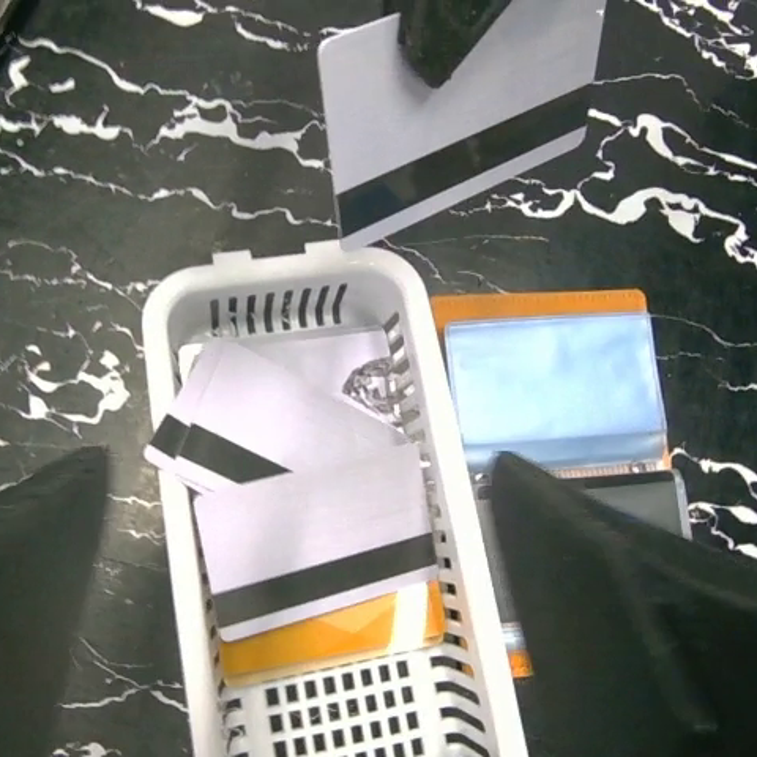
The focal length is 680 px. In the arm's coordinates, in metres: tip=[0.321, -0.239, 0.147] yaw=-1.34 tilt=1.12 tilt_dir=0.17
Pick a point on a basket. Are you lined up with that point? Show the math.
Basket: at (418, 702)
Spot straight below the gripper: (263, 498)
Error right in the image ≈ 0.064 m
Error up in the image ≈ -0.075 m
Image right, in the arm's axes = (cos(yaw), sin(yaw)) = (cos(-1.34), sin(-1.34)) = (0.229, -0.973)
Image up, in the arm's axes = (-sin(yaw), cos(yaw)) = (0.973, 0.229)
Move = error right × image right + error up × image up = 0.064 × (0.229, -0.973) + (-0.075) × (0.973, 0.229) = (-0.058, -0.079) m
Goal = tip + move = (0.321, -0.239) + (-0.058, -0.079) = (0.263, -0.318) m
Length of the move = √((-0.058)² + (-0.079)²) = 0.098 m
Lined up (within 0.02 m)? 0.098 ≥ 0.02, so no
